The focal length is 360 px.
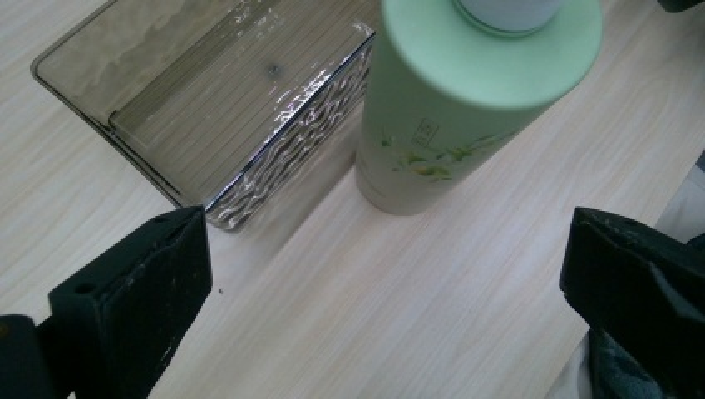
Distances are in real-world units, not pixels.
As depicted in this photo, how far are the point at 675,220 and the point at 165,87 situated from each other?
483mm

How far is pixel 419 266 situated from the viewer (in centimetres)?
28.3

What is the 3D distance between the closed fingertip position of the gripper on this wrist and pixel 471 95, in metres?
0.051

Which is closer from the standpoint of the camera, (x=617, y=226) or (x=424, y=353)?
(x=617, y=226)

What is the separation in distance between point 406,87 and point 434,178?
0.238 feet

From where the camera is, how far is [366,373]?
26.1 cm

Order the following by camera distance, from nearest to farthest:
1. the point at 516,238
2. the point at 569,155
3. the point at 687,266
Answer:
the point at 687,266, the point at 516,238, the point at 569,155

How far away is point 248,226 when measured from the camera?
285 millimetres

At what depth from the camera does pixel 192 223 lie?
83 millimetres

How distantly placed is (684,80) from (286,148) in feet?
1.233

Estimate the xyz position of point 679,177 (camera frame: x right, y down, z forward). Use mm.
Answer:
(285, -20, 312)

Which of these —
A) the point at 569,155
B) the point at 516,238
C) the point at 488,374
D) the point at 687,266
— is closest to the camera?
the point at 687,266

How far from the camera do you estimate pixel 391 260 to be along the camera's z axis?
0.928 ft

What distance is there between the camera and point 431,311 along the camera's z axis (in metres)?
0.274

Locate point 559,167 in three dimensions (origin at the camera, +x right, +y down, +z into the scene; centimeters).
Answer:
(17.8, -2.8, 30.9)

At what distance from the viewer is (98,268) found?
63mm

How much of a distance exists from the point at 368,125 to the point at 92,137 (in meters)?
0.250

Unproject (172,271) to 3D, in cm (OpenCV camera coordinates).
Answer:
(-3.7, 1.5, 7.4)

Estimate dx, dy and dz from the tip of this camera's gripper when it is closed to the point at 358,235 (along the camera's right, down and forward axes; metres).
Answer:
(-0.005, 0.021, 0.173)

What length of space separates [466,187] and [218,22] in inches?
10.52

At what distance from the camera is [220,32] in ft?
1.073

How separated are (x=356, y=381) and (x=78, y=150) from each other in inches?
11.36

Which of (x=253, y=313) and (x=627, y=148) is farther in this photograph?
(x=627, y=148)

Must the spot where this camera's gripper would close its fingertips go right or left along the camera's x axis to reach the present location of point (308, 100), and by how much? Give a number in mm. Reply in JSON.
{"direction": "left", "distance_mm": 37}

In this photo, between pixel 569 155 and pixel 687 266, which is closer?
pixel 687 266

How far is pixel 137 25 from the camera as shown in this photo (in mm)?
270

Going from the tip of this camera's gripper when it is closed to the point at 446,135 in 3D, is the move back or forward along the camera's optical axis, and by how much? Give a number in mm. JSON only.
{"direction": "forward", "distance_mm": 30}
